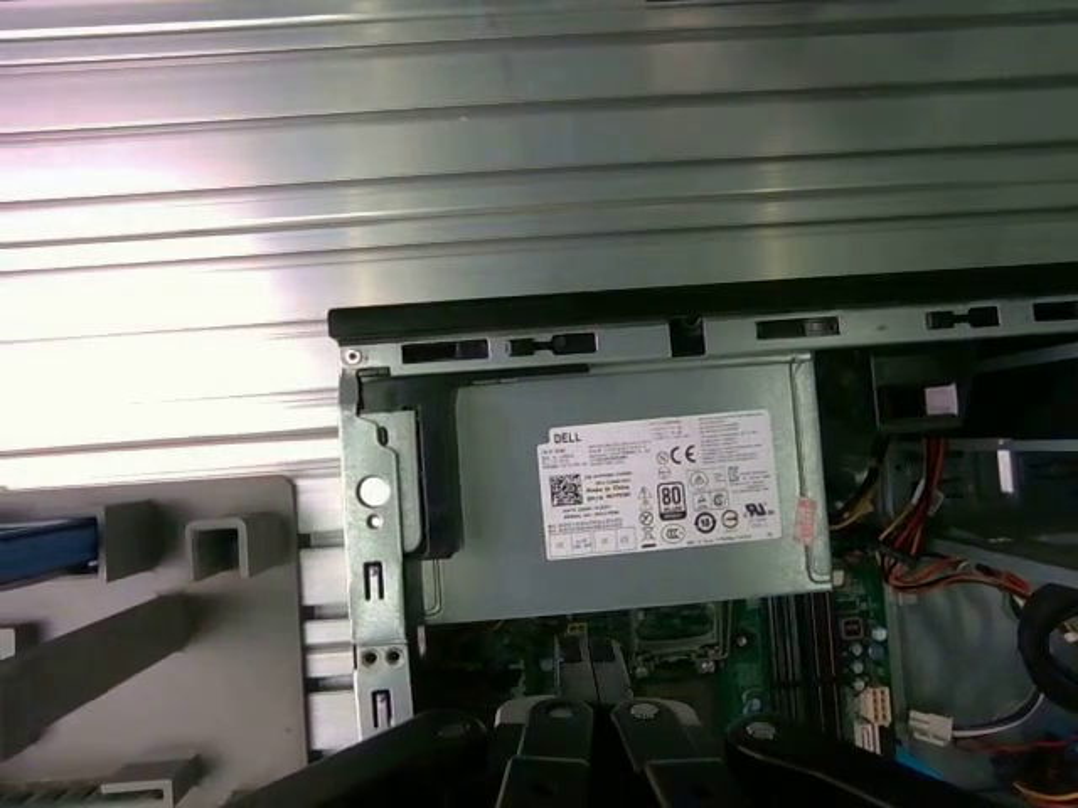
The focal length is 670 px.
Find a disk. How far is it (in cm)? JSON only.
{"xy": [49, 549], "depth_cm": 29.3}
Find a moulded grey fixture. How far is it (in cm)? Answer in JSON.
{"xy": [204, 675], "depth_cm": 36.0}
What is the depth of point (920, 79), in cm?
39.2
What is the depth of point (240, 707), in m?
0.360
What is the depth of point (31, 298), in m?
0.372
